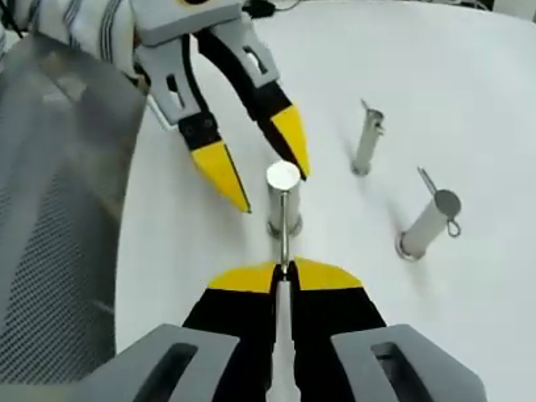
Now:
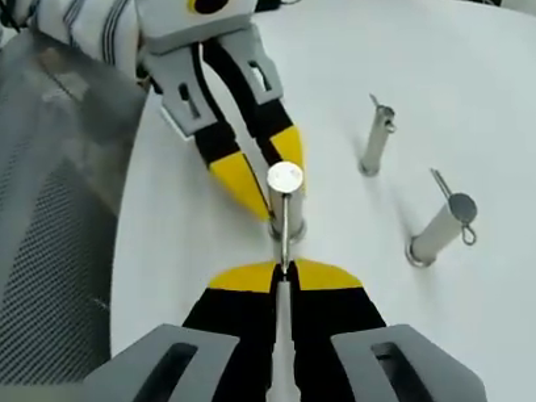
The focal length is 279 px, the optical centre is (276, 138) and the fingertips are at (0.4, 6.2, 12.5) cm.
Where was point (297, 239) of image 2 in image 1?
[293, 235]
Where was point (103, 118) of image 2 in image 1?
[102, 120]
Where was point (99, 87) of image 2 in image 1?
[98, 90]
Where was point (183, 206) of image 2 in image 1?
[182, 208]
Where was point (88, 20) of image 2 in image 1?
[86, 18]
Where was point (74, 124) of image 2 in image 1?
[74, 124]
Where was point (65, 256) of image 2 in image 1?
[67, 257]
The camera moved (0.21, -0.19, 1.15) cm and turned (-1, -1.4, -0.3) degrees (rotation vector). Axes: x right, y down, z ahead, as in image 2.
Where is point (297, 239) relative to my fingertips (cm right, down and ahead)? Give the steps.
Same point in image 1: (293, 235)
Lens distortion: small
Corrected for the turn = (293, 235) rotated by (1, 1.4, 0.3) degrees = (299, 230)
Disparity in y = 230 - 239 = -9 px, too small to triangulate
Estimated depth ≈ 18.4 cm
Right of the camera ≈ 1.5 cm
Down from the camera ≈ 7.0 cm
Offset = (right, down, depth) - fingertips = (1.5, 7.0, 18.4) - (0.4, 6.2, 12.5) = (1.1, 0.8, 5.9) cm
Would the fingertips close on that exact spot? no
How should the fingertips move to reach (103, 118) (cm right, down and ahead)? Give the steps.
Same point in image 1: (102, 120)
Lens distortion: too large to triangulate
Estimated depth ≈ 25.1 cm
Right of the camera ≈ -18.1 cm
Down from the camera ≈ -2.1 cm
Offset = (right, down, depth) - fingertips = (-18.1, -2.1, 25.1) - (0.4, 6.2, 12.5) = (-18.5, -8.3, 12.6) cm
Would the fingertips close on that exact spot? no
